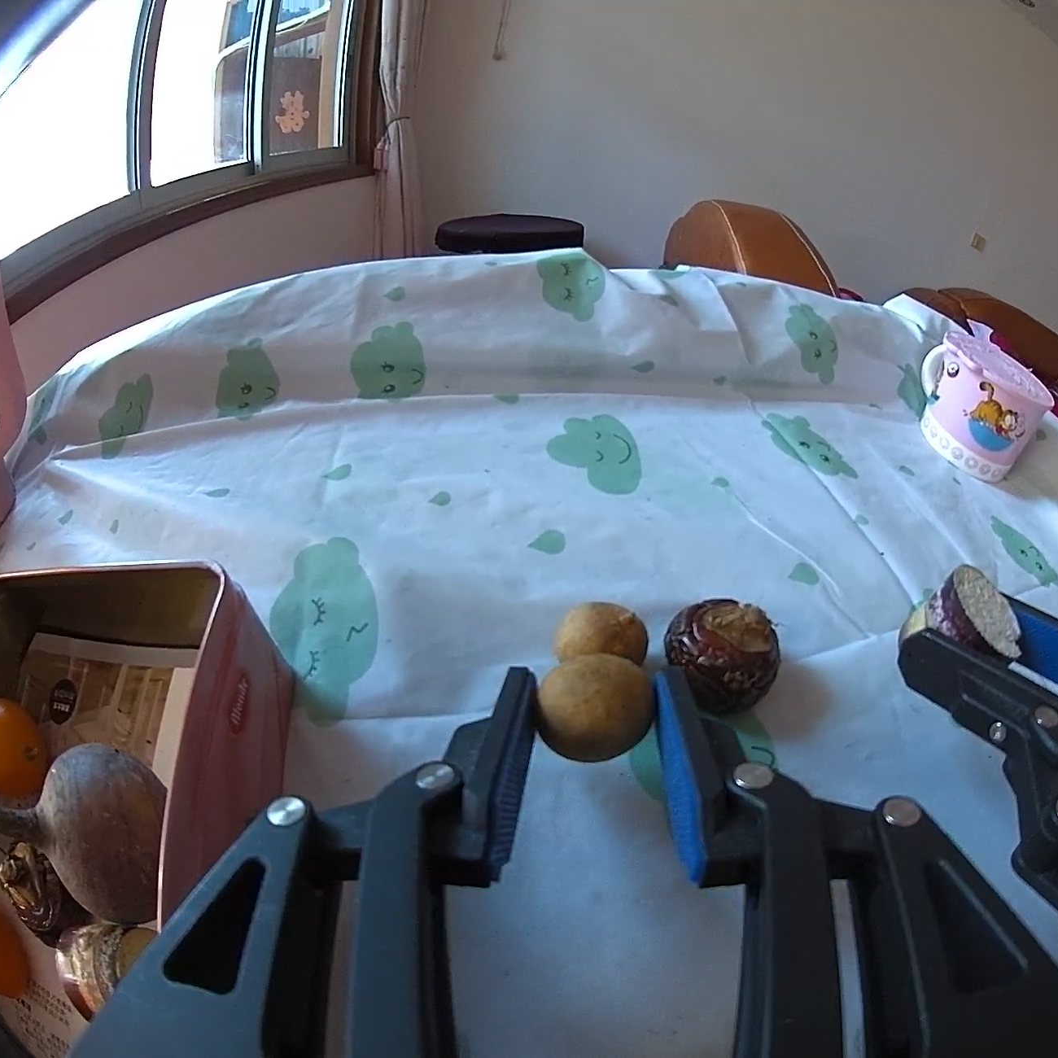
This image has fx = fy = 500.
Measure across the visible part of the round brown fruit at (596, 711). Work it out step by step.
Physical size ≈ 2.5 cm
Edges: (596, 654), (596, 761)
Size in pixels = 761 - 654 = 107 px
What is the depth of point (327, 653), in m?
0.141
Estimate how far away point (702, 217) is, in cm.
126.4
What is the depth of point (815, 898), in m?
0.049
